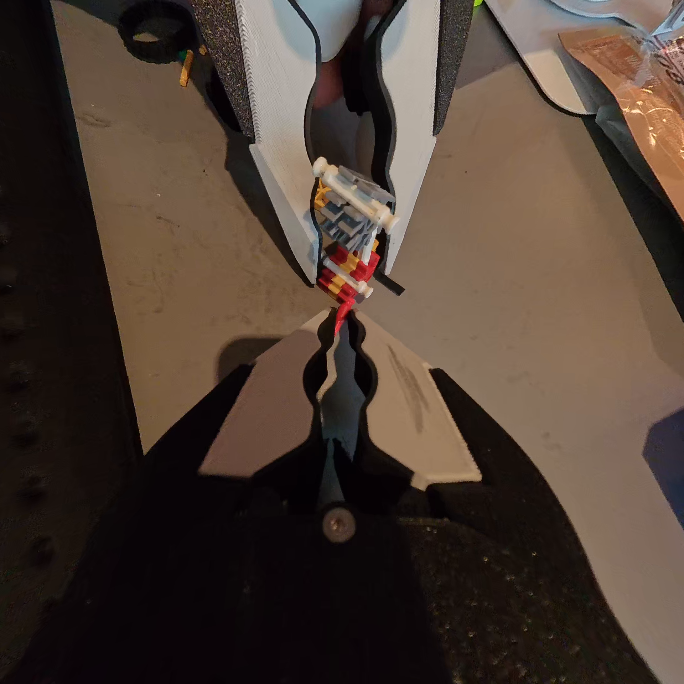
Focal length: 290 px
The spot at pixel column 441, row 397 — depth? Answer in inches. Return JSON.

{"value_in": 3.3}

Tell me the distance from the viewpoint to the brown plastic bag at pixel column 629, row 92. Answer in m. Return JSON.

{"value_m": 0.180}

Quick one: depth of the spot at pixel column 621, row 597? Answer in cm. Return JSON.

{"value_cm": 13.5}

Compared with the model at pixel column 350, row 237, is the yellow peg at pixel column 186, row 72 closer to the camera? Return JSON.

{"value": false}

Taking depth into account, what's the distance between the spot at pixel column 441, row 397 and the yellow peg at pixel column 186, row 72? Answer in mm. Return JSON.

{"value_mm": 240}

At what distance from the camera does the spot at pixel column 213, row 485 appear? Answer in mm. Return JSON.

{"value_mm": 62}

